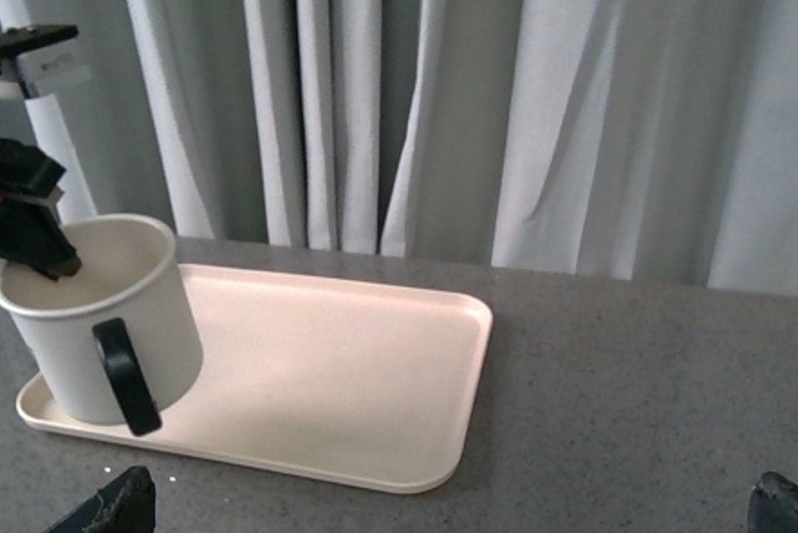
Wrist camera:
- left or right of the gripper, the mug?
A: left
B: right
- A: left
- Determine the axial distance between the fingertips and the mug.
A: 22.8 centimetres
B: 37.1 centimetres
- A: 22.8 centimetres
